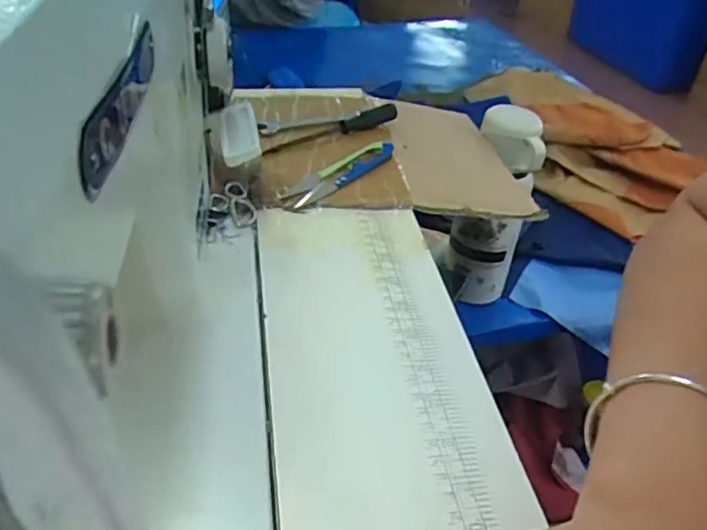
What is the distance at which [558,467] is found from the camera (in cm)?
105.6

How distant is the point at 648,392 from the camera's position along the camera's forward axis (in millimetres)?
266

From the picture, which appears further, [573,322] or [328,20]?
[328,20]

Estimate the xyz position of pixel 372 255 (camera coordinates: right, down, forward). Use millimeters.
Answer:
(13, -6, 430)

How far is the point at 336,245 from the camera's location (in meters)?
0.436

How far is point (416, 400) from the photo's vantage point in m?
0.333

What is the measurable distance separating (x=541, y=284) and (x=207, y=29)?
539 mm

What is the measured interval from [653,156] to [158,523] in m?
1.042

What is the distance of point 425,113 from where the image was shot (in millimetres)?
611

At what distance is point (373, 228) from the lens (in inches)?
18.05

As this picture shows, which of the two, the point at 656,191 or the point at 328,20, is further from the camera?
the point at 328,20

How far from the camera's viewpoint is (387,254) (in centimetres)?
43.5

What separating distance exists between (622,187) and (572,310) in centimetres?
32.7

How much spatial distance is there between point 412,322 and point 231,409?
0.401ft

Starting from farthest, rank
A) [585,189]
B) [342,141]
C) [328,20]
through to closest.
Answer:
[328,20], [585,189], [342,141]

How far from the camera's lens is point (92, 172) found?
0.153 metres

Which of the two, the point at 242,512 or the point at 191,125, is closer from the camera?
the point at 242,512

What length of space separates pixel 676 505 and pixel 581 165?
2.673 feet

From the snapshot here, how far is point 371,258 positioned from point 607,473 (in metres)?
0.221

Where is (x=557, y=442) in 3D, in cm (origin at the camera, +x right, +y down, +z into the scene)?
(36.3, 31.6, 109.7)

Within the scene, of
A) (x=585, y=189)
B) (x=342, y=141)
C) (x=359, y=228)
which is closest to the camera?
(x=359, y=228)

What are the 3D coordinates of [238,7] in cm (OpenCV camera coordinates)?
(-27.3, -61.3, 146.2)

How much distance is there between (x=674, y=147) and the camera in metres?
1.117
